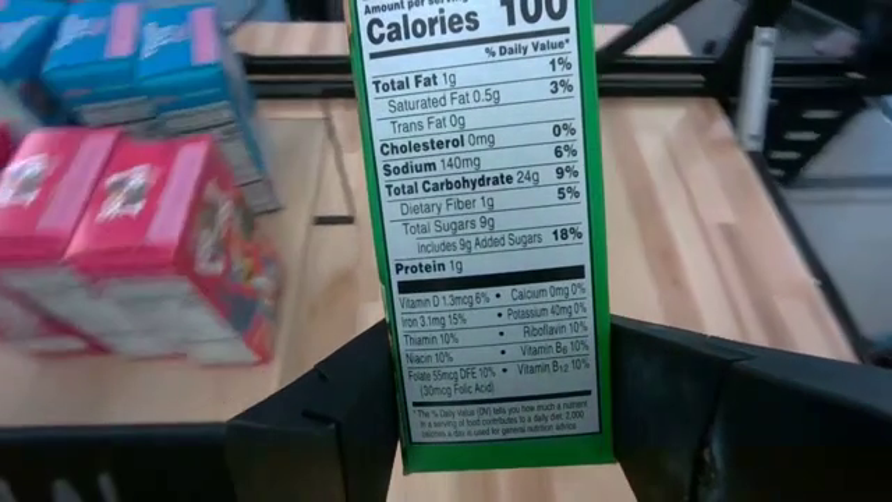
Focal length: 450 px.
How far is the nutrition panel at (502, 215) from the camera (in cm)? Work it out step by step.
Real span ~ 3.8 cm
Edge pixels: (384, 224), (586, 209)
Span in the image = sqrt((586 - 384)**2 + (224 - 209)**2) = 203 px
Distance from the camera = focal length * real span / span in the image = 450 * 3.8 / 203 = 8.4 cm
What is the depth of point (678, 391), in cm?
7.1
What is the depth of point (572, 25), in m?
0.079
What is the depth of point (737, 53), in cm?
65.2
